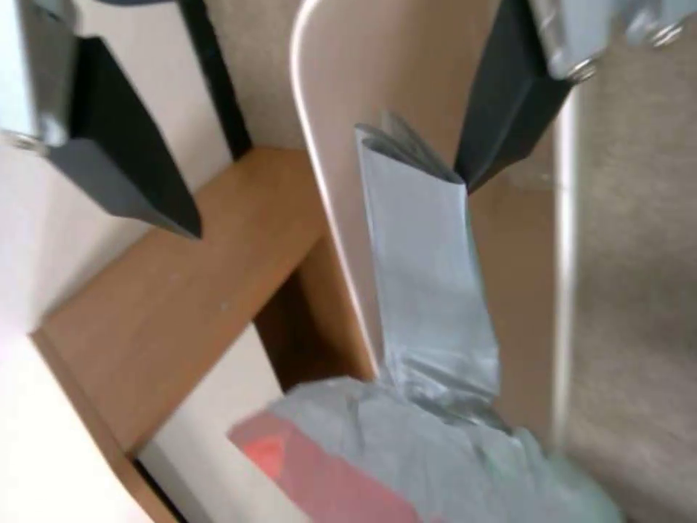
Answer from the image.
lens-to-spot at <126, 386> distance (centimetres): 37.7
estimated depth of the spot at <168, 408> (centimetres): 34.8
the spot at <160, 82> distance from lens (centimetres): 59.7
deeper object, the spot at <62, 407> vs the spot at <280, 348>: spot at <280, 348>
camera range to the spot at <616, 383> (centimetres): 49.5
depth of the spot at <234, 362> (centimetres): 40.1
